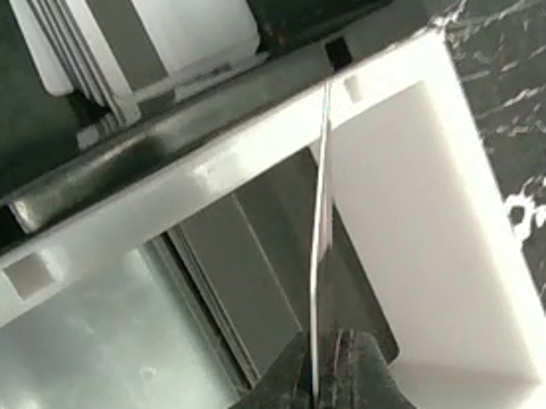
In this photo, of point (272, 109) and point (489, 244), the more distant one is point (489, 244).
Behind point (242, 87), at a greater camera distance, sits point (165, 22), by 0.058 m.
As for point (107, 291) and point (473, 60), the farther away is point (473, 60).
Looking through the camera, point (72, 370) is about 0.226 m away.
